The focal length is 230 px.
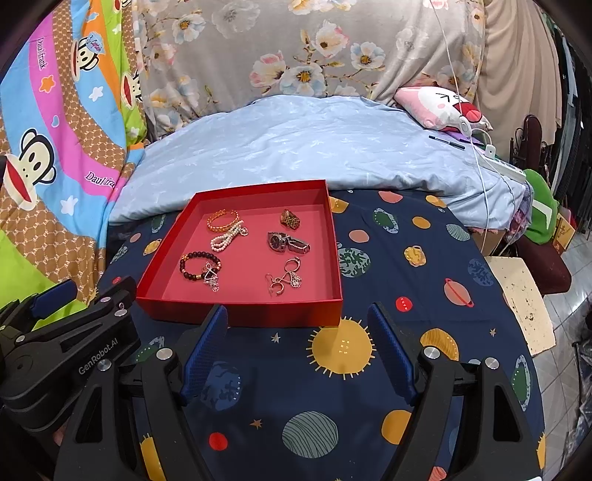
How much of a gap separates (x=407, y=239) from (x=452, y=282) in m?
0.098

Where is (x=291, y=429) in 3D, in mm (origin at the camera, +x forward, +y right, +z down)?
(159, -5, 161)

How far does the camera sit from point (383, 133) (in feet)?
2.086

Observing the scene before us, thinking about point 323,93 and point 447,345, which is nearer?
point 447,345

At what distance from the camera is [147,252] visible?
359mm

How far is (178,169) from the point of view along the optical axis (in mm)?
525

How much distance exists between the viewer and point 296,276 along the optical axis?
0.937 ft

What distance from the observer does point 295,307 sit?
8.03 inches

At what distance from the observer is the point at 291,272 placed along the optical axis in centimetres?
29.1

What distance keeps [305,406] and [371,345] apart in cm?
9.0

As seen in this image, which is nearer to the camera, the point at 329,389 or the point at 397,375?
the point at 397,375

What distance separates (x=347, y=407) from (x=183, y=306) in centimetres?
19.0

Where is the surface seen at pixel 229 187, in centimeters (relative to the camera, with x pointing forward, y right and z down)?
(41.8, -13.1, -11.9)

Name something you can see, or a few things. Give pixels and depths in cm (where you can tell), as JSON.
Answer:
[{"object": "pink plush pillow", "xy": [440, 107], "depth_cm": 65.2}, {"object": "tiled floor", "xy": [562, 333]}]

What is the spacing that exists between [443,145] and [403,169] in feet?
1.157

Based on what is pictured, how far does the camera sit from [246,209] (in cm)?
40.9

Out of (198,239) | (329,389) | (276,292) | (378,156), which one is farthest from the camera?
(378,156)

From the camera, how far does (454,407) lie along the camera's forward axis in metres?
0.143
